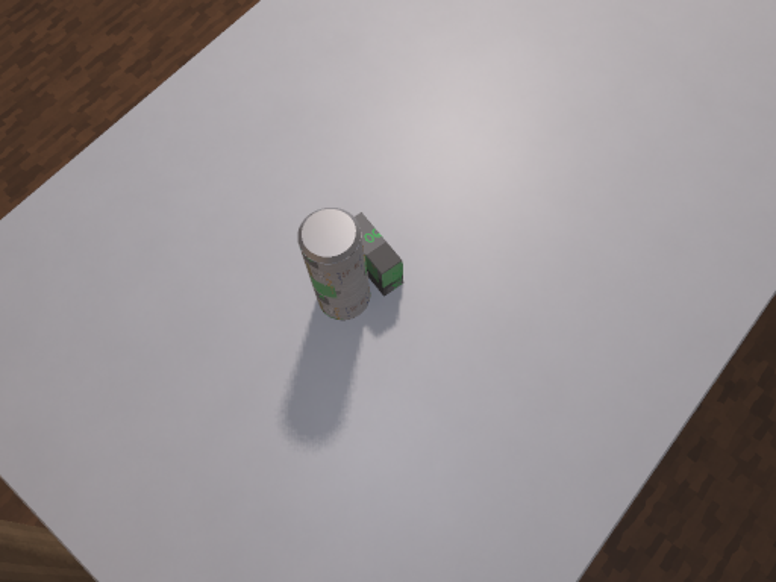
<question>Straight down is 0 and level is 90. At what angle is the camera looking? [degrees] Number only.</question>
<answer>24</answer>
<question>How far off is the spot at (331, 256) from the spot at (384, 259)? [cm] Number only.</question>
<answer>9.8</answer>
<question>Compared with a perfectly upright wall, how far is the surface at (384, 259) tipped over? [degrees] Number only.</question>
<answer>89</answer>
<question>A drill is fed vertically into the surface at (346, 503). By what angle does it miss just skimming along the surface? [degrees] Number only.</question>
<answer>90</answer>
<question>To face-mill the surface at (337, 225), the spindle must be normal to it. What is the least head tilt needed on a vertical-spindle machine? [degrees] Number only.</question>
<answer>0</answer>
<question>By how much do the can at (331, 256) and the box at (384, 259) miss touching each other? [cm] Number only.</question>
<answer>0.5</answer>
